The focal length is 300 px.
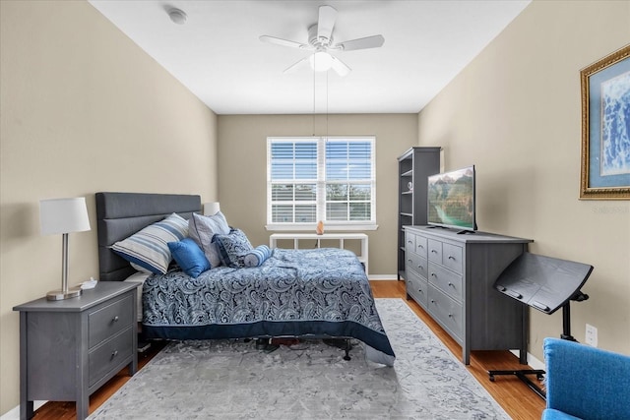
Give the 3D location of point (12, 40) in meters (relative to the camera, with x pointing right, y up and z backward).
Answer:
(-1.75, 0.98, -1.70)

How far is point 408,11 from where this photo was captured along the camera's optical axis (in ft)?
7.75

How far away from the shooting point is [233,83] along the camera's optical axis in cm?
370

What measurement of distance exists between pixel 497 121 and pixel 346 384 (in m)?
2.59

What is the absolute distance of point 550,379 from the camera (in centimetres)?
117

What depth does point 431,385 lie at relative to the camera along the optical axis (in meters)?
2.04

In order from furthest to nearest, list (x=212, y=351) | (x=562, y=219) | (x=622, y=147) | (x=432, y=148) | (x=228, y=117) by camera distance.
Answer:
(x=228, y=117), (x=432, y=148), (x=212, y=351), (x=562, y=219), (x=622, y=147)

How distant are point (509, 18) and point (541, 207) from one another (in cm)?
159

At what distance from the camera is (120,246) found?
2391 mm

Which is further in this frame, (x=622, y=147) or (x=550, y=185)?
(x=550, y=185)

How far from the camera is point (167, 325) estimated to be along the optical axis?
231cm

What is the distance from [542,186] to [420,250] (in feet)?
4.61

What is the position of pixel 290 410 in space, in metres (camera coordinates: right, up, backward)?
(-0.15, -1.21, -1.78)

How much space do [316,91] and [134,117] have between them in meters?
2.25

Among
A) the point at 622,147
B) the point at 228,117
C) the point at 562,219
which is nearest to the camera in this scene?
the point at 622,147

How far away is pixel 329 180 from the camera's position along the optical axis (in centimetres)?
508

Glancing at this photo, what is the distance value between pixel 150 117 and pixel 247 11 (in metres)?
1.52

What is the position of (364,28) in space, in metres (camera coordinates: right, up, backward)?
(0.43, 1.59, -2.58)

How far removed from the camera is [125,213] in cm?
256

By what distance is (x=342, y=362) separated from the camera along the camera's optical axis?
230 cm

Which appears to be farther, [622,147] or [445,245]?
[445,245]

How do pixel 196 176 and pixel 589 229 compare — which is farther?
pixel 196 176

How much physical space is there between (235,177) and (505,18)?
404 cm
